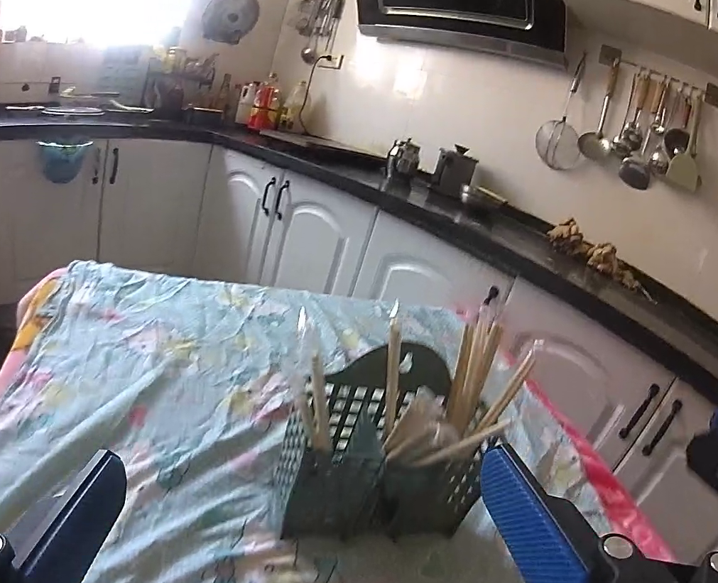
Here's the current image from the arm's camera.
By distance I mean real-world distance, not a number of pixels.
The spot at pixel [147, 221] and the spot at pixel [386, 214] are 3 ft apart.
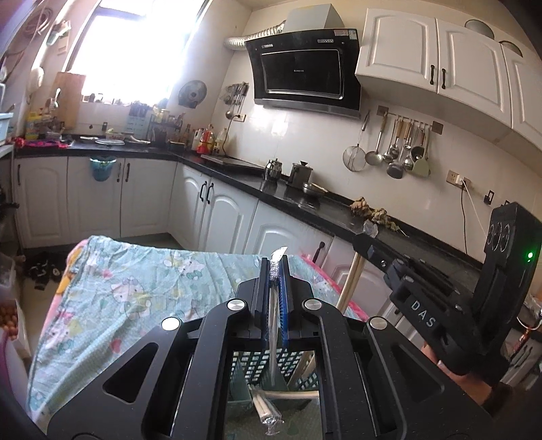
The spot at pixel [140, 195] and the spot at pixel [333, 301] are 4 ft apart.
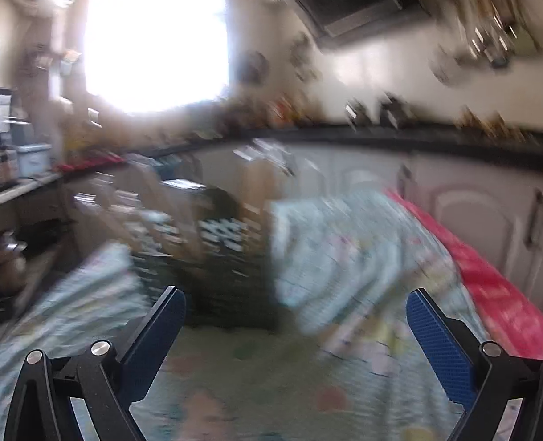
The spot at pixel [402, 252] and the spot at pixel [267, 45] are 8 ft apart.
